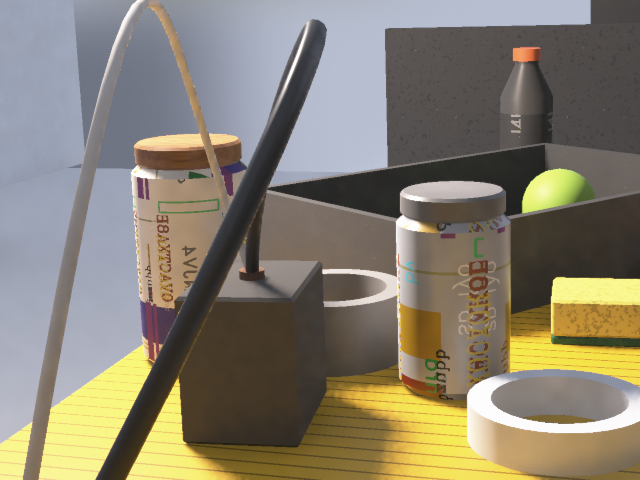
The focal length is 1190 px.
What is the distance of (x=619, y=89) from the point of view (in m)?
1.515

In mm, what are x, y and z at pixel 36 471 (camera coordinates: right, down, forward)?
(-84, 69, 353)

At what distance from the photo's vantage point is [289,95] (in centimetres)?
36.6

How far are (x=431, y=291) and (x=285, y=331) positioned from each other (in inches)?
4.32

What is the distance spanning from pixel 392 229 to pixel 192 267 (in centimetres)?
18.6

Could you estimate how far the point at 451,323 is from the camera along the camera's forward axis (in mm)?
718

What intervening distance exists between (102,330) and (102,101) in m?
2.988

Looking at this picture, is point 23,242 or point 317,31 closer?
point 317,31

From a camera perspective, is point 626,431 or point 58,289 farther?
point 626,431

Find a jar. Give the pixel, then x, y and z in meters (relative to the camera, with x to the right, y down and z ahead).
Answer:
(452,287), at (0.080, 0.029, 0.713)

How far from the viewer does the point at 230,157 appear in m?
0.787

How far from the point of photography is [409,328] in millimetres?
735

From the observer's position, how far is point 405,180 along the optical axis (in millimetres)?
1160

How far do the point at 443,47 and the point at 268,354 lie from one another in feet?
3.226

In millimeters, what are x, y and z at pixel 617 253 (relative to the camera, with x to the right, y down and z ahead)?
(244, 11, 976)

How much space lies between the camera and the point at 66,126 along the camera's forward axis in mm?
6255

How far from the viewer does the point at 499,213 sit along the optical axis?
0.719 metres
